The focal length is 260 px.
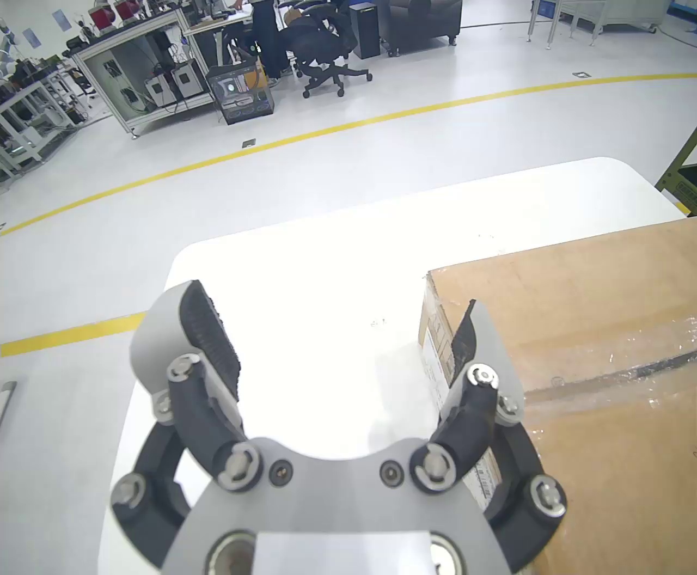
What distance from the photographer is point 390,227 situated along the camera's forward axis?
502mm

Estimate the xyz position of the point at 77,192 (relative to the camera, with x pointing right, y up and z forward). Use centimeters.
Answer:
(-242.2, 89.9, 223.1)

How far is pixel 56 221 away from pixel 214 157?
1453mm

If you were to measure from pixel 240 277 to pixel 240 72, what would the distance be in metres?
2.576

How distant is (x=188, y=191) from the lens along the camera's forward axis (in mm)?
1869

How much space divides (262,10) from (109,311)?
10.343 feet

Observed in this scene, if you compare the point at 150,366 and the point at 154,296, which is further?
the point at 154,296

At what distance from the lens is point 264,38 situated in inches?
101.81

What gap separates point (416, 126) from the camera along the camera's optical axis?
1.846m

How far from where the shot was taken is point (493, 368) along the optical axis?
8.8cm

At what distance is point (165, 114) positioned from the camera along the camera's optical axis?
8.373 ft

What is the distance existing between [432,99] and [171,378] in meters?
2.622

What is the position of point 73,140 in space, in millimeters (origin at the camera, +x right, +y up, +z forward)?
(-3529, 1978, 3133)

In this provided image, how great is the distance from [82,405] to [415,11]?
4009mm

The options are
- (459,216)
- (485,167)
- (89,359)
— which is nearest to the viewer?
(459,216)

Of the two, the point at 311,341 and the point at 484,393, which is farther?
the point at 311,341

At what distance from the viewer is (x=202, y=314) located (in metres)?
0.101

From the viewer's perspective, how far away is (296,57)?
2308 mm

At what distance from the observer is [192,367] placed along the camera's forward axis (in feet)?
0.267

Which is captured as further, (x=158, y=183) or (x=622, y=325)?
(x=158, y=183)

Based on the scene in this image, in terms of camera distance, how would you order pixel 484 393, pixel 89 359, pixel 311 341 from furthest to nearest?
pixel 89 359, pixel 311 341, pixel 484 393

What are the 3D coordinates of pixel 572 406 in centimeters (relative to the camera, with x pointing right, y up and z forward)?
(15.2, -7.6, 15.9)
